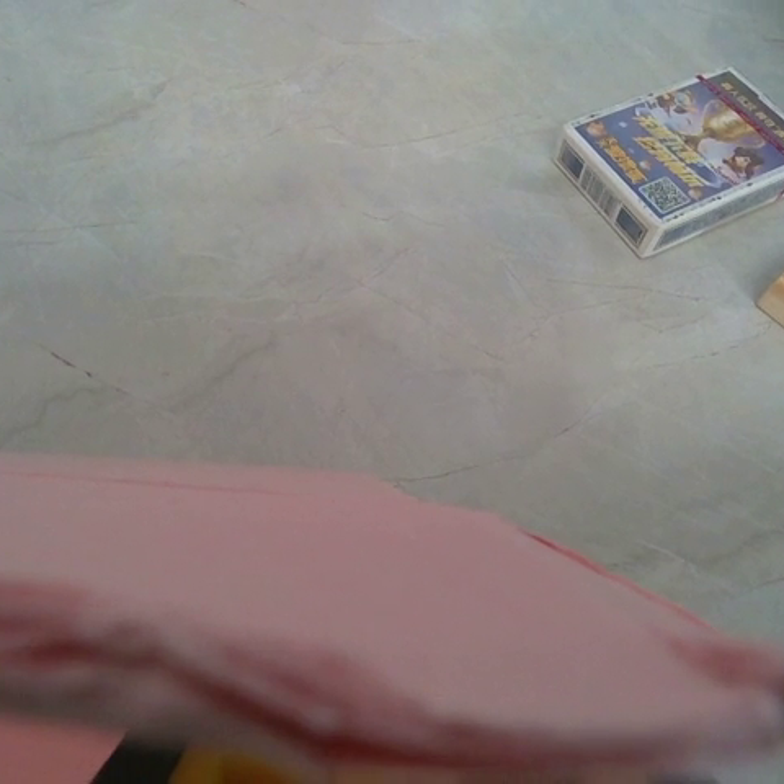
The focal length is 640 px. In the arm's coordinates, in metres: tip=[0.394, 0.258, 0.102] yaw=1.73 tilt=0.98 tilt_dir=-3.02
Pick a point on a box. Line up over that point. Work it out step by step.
Box: pixel (696, 154)
Going straight down, the gripper lands at: (382, 692)
Offset right in the picture: about 0.120 m
Offset up in the picture: about 0.184 m
Picture right, in the arm's axes = (cos(yaw), sin(yaw)) = (cos(1.73), sin(1.73)) = (-0.159, 0.987)
Picture up, in the arm's axes = (-sin(yaw), cos(yaw)) = (-0.987, -0.159)
Move = offset right * picture right + offset up * picture up = 0.120 * (-0.159, 0.987) + 0.184 * (-0.987, -0.159) = (-0.201, 0.089) m
Target = tip + move = (0.394, 0.258) + (-0.201, 0.089) = (0.193, 0.347) m
Distance to move = sqrt((-0.201)^2 + 0.089^2) = 0.220 m
Lined up already (within 0.02 m)? 0.220 >= 0.02, so no
